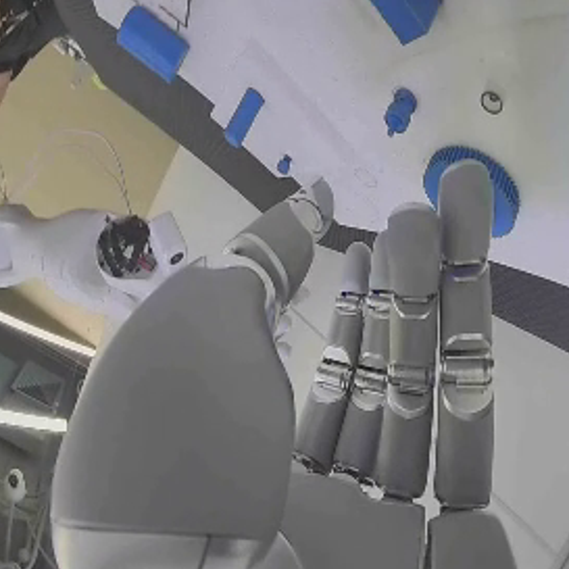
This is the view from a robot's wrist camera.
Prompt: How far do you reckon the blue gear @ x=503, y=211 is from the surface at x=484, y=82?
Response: 6 cm.

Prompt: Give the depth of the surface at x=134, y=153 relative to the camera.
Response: 141 cm.

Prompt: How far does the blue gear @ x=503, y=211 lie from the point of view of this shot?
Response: 13 cm.

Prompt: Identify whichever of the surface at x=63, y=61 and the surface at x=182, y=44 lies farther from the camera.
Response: The surface at x=63, y=61.

